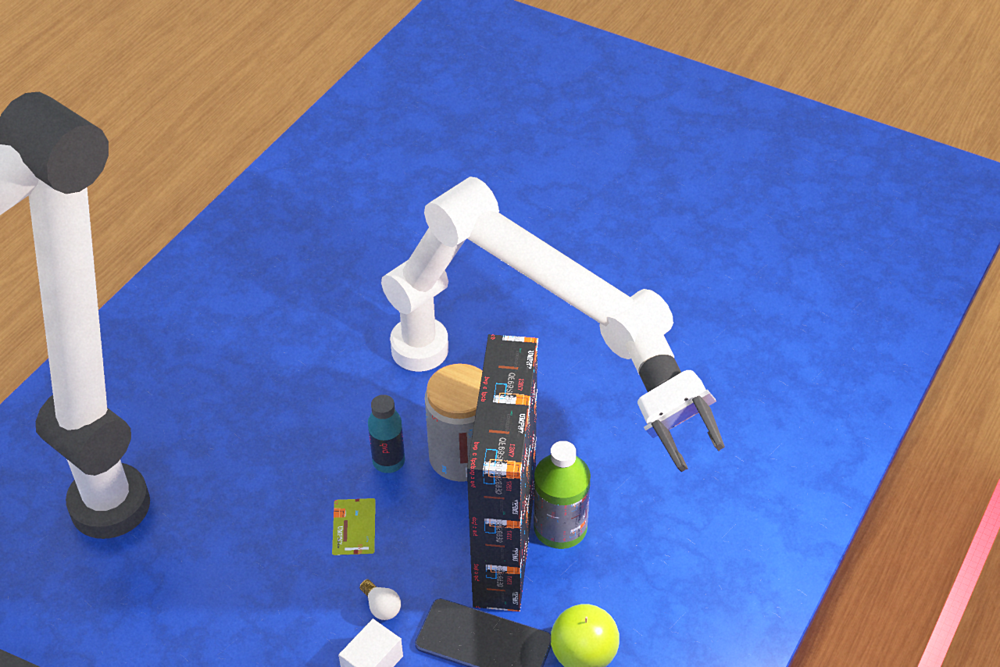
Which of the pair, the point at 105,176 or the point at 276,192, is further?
the point at 105,176

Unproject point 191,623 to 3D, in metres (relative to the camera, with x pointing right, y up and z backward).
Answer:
(-0.378, -0.356, -1.784)

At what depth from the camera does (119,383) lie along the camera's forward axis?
2045 millimetres

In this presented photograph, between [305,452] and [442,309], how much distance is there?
0.317 metres

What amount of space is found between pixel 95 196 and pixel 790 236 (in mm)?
1798

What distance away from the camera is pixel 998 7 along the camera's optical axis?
383.2 centimetres

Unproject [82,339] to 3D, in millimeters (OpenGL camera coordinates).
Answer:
(-475, -7, -1655)

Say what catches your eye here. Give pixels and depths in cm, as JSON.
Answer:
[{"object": "card", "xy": [354, 526], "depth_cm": 187.7}]

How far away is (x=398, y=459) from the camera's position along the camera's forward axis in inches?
75.76

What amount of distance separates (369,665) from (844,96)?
92.68 inches

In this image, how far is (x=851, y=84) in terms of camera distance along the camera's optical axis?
142.54 inches

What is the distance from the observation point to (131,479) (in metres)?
1.889

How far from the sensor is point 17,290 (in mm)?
3168

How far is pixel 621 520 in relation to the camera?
1881 millimetres

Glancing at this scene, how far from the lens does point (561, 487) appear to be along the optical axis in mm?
1767

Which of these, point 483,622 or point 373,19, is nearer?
point 483,622

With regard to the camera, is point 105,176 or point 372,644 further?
point 105,176

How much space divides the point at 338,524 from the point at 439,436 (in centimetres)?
17.6
